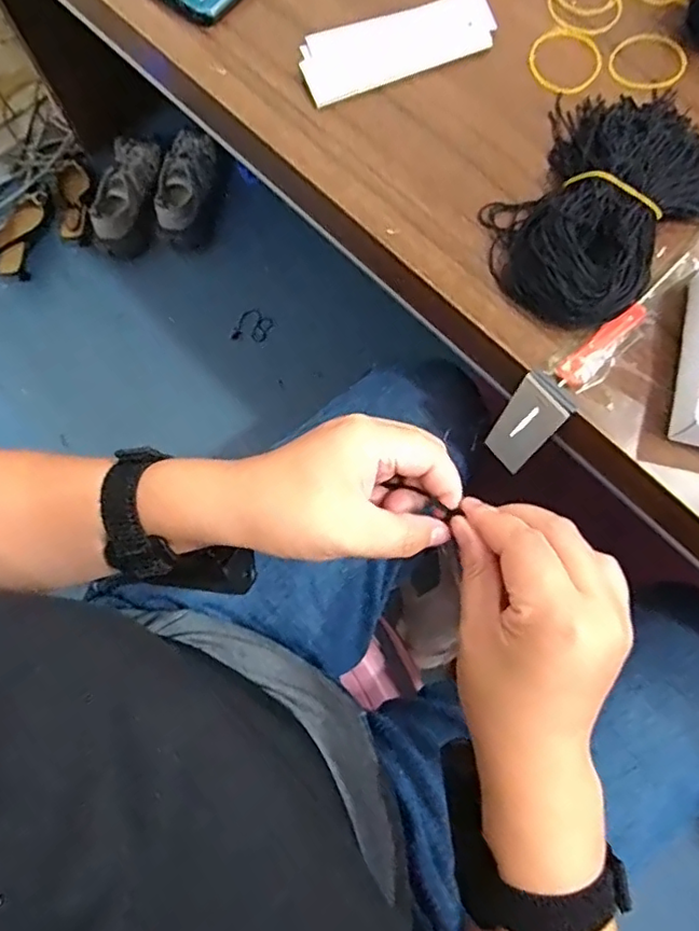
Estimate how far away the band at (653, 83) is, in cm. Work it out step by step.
Edge pixels: (607, 62), (688, 62)
Actual span ≈ 5.4 cm
Span in the image = 688 - 607 = 81 px
Focal length ≈ 610 px
Depth = focal length * actual span / span in the image = 610 * 5.4 / 81 = 40.7 cm
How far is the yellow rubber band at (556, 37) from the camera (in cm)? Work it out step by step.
Edge pixels: (527, 61), (602, 61)
Actual span ≈ 5.0 cm
Span in the image = 602 - 527 = 75 px
Depth = focal length * actual span / span in the image = 610 * 5.0 / 75 = 40.7 cm
